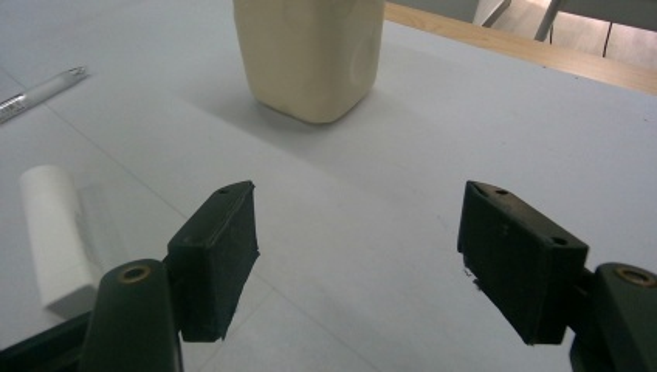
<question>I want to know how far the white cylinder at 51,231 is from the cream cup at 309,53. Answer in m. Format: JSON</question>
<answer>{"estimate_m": 0.161}</answer>
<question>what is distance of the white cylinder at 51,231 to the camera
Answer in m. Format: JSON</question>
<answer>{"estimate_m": 0.159}</answer>
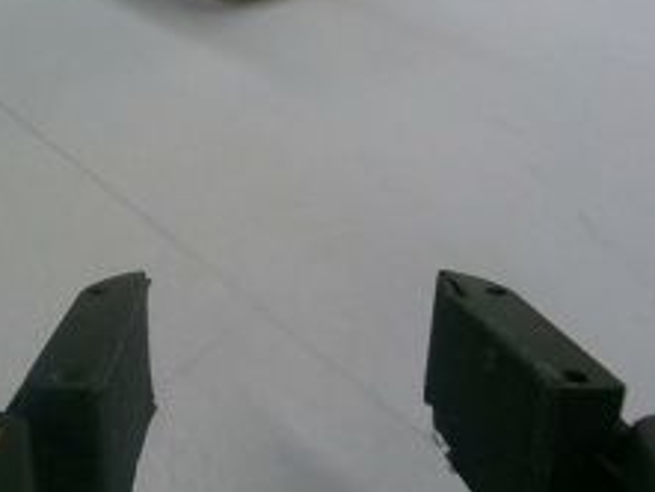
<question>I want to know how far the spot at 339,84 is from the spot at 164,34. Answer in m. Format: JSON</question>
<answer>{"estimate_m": 0.079}</answer>
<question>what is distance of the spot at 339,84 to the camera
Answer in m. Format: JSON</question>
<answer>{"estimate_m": 0.240}</answer>
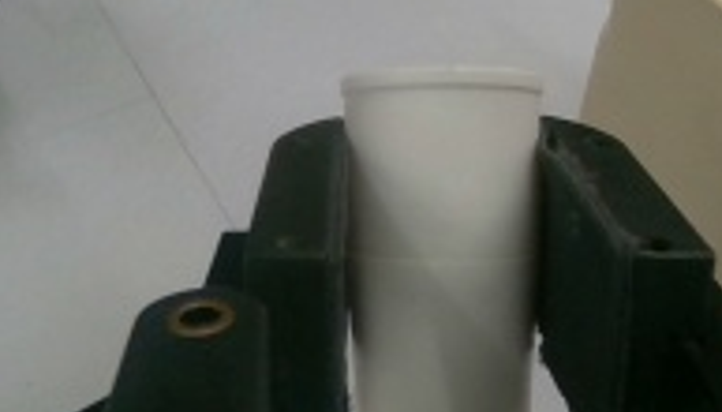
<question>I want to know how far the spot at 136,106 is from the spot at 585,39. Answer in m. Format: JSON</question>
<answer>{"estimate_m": 0.189}</answer>
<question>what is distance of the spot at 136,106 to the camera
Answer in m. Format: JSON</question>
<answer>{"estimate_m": 0.317}</answer>
